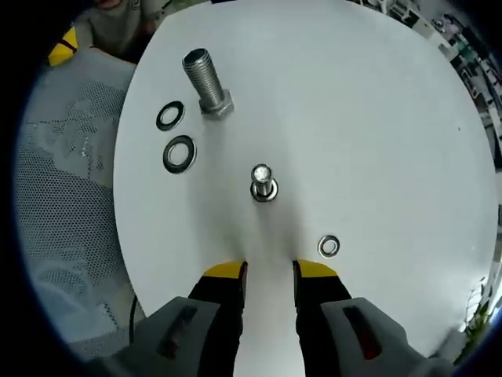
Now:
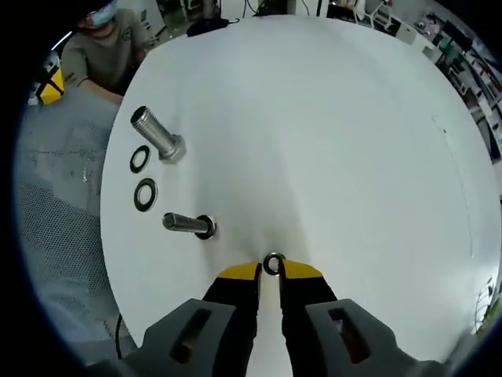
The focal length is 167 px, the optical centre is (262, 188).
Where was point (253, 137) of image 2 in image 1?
[309, 102]
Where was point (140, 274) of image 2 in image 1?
[168, 248]
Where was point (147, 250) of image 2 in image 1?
[179, 219]
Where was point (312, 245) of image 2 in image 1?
[363, 214]
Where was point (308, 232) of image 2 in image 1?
[360, 201]
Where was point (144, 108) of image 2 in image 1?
[202, 50]
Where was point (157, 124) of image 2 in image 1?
[211, 69]
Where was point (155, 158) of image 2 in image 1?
[194, 113]
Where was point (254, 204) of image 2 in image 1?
[313, 169]
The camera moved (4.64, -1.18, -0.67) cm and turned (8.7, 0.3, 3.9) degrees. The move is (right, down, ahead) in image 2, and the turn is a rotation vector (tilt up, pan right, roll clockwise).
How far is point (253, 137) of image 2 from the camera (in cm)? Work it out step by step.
Same point in image 1: (309, 102)
Lens distortion: too large to triangulate
Depth by eye ≈ 15.5 cm
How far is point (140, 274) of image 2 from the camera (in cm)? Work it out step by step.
Same point in image 1: (168, 248)
Lens distortion: too large to triangulate
Depth by eye ≈ 12.1 cm
